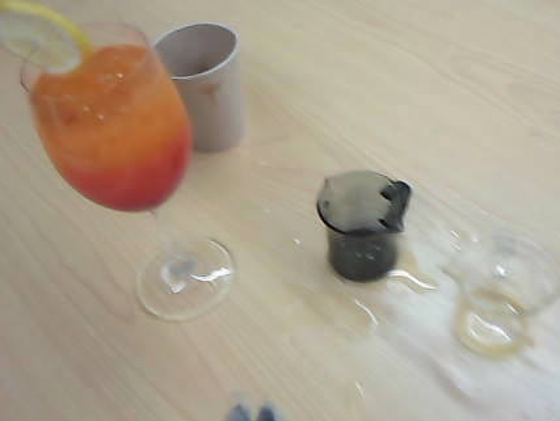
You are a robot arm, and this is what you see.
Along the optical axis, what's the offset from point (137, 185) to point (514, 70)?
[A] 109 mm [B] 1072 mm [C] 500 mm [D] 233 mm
[D] 233 mm

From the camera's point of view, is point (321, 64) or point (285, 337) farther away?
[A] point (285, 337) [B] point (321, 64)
[B] point (321, 64)

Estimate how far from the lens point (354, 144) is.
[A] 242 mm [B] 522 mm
[B] 522 mm

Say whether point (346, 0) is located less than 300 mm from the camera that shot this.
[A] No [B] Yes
[A] No

